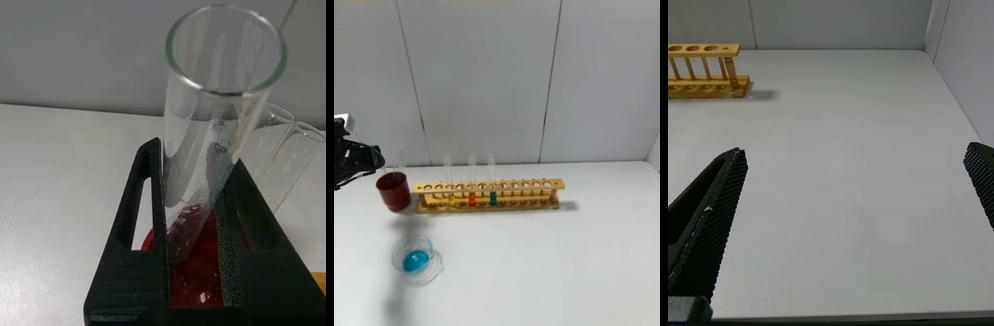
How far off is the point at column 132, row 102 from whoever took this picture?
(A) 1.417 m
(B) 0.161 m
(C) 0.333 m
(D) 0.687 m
(C)
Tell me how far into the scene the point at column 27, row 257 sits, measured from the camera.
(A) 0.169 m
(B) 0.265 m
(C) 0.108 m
(B)
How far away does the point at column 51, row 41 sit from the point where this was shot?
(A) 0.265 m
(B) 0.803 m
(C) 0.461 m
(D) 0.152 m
(A)
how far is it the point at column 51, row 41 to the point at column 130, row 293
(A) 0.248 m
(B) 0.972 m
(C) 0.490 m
(A)
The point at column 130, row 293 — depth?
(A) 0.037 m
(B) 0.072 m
(B)
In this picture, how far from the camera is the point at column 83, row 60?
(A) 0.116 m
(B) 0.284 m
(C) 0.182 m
(B)
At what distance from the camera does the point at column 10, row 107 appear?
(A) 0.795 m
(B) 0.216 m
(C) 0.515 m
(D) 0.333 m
(D)
